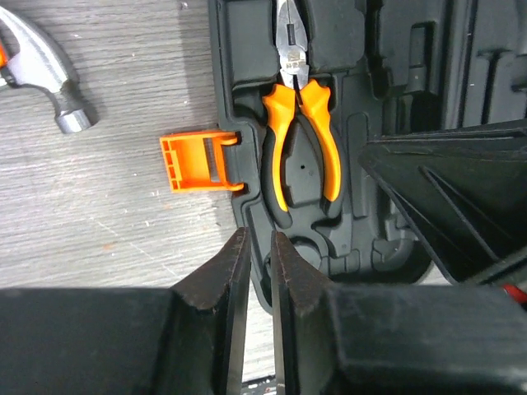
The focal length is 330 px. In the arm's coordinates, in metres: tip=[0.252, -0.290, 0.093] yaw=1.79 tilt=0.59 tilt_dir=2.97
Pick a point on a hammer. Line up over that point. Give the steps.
Hammer: at (41, 66)
Going straight down, the gripper lands at: (240, 201)
Offset right in the picture ≈ -0.098 m
Offset up in the picture ≈ 0.074 m
Picture right, in the arm's axes = (cos(yaw), sin(yaw)) = (cos(1.79), sin(1.79)) = (-0.217, 0.976)
Picture up, in the arm's axes = (-sin(yaw), cos(yaw)) = (-0.976, -0.217)
Move = offset right * picture right + offset up * picture up = -0.098 * (-0.217, 0.976) + 0.074 * (-0.976, -0.217) = (-0.051, -0.112) m
Target = tip + move = (0.252, -0.290) + (-0.051, -0.112) = (0.201, -0.402) m
Length of the move = sqrt((-0.051)^2 + (-0.112)^2) = 0.123 m
Already lined up (within 0.02 m)? 0.123 >= 0.02, so no
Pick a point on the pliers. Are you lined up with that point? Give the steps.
Pliers: at (314, 96)
Going straight down, the gripper lands at: (240, 201)
Offset right in the picture ≈ 0.045 m
Offset up in the picture ≈ 0.059 m
Picture right, in the arm's axes = (cos(yaw), sin(yaw)) = (cos(1.79), sin(1.79)) = (-0.217, 0.976)
Picture up, in the arm's axes = (-sin(yaw), cos(yaw)) = (-0.976, -0.217)
Move = offset right * picture right + offset up * picture up = 0.045 * (-0.217, 0.976) + 0.059 * (-0.976, -0.217) = (-0.067, 0.031) m
Target = tip + move = (0.252, -0.290) + (-0.067, 0.031) = (0.185, -0.259) m
Length of the move = sqrt((-0.067)^2 + 0.031^2) = 0.074 m
Lined up (within 0.02 m)? 0.074 >= 0.02, so no
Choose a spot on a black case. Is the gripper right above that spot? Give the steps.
Black case: at (407, 66)
Going straight down, the gripper lands at: (240, 201)
Offset right in the picture ≈ 0.102 m
Offset up in the picture ≈ 0.077 m
Picture right, in the arm's axes = (cos(yaw), sin(yaw)) = (cos(1.79), sin(1.79)) = (-0.217, 0.976)
Picture up, in the arm's axes = (-sin(yaw), cos(yaw)) = (-0.976, -0.217)
Move = offset right * picture right + offset up * picture up = 0.102 * (-0.217, 0.976) + 0.077 * (-0.976, -0.217) = (-0.097, 0.083) m
Target = tip + move = (0.252, -0.290) + (-0.097, 0.083) = (0.155, -0.207) m
Length of the move = sqrt((-0.097)^2 + 0.083^2) = 0.128 m
Lined up (within 0.02 m)? 0.128 >= 0.02, so no
